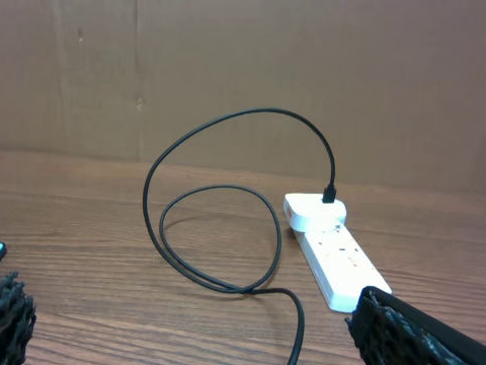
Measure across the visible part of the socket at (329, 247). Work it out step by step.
Real size ≈ 6.7 cm
Endpoints: (305, 260), (353, 236)
Size in pixels = √((353 - 305)² + (260 - 236)²) = 54 px
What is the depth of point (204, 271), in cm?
37.3
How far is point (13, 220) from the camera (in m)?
0.44
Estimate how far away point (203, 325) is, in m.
0.31
